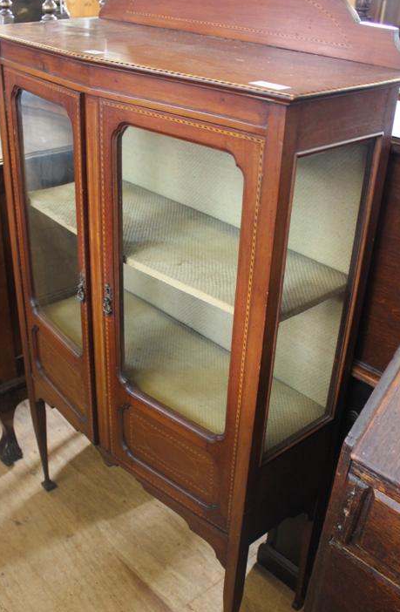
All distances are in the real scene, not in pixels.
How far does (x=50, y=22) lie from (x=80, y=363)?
0.73 m

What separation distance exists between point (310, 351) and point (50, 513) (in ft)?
3.17

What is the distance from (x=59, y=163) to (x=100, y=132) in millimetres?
223

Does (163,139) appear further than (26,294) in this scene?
No

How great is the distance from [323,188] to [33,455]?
1.35 m

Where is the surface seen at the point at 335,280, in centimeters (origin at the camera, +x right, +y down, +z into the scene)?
(23, -4, 108)

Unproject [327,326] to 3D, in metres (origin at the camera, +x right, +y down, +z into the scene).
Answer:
(0.24, 0.04, 1.16)

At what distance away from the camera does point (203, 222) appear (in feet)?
3.93

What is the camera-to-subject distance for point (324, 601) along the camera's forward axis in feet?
2.96

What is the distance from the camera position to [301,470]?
124 cm

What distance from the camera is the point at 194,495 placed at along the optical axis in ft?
4.01

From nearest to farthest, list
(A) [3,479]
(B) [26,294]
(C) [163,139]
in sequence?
(C) [163,139]
(B) [26,294]
(A) [3,479]

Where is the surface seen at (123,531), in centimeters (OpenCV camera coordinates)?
(-21, 61, 169)

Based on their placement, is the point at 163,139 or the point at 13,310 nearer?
the point at 163,139

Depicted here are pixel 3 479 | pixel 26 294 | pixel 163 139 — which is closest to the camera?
pixel 163 139

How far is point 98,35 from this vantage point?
1.17 meters

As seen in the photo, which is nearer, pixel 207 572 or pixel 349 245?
pixel 349 245

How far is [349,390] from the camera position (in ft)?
4.06

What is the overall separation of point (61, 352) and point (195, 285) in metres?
0.51

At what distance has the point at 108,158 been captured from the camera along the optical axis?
3.41ft

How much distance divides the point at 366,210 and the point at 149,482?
711 millimetres

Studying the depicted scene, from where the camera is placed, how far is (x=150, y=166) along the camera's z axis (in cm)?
112

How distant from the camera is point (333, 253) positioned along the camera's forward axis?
1086mm
